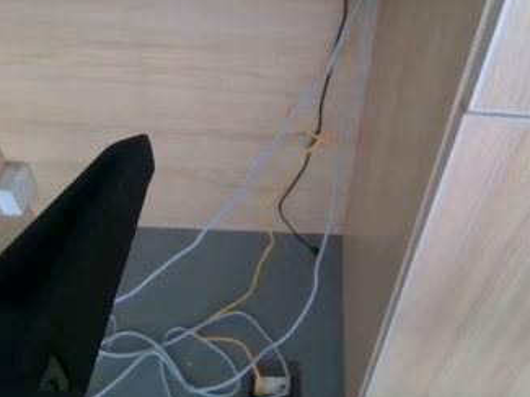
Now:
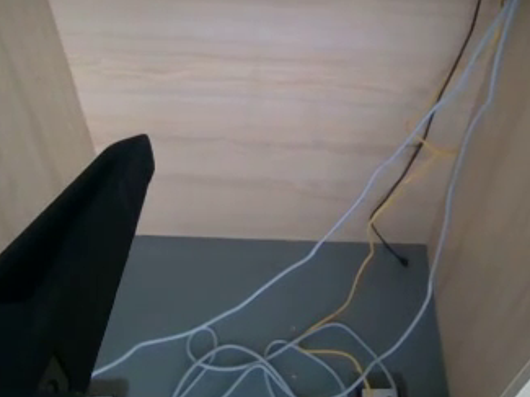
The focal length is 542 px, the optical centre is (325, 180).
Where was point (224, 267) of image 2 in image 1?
[135, 254]
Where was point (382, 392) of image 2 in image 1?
[276, 380]
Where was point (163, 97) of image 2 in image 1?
[53, 82]
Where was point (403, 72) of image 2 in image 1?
[285, 58]
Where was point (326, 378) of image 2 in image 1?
[221, 365]
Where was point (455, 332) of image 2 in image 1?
[349, 322]
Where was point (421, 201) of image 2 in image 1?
[328, 191]
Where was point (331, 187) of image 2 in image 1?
[236, 175]
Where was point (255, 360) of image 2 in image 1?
[150, 346]
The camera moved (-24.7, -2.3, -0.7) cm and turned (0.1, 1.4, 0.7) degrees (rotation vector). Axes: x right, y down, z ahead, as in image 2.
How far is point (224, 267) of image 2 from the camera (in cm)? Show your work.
Same point in image 1: (135, 254)
Lens distortion: small
Corrected for the turn = (135, 254) rotated by (-0.1, -1.4, -0.7) degrees = (121, 258)
Shift in x = 121 - 224 = -103 px
Pixels from centre = 121 - 325 = -204 px
Depth = (focal length * move right - pixels from centre * move ahead) / shift = (542 * (-24.7) - (-204) * (-0.7)) / (-103) = (-13387.4 - 142.8) / (-103) = -13530.2 / (-103) = 131.4 cm
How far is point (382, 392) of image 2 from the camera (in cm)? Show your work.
Same point in image 1: (276, 380)
Lens distortion: small
Corrected for the turn = (276, 380) rotated by (-0.1, -1.4, -0.7) degrees = (265, 382)
Shift in x = 265 - 382 = -117 px
Pixels from centre = 265 - 325 = -60 px
Depth = (focal length * move right - pixels from centre * move ahead) / shift = (542 * (-24.7) - (-60) * (-0.7)) / (-117) = (-13387.4 - 42) / (-117) = -13429.4 / (-117) = 114.8 cm
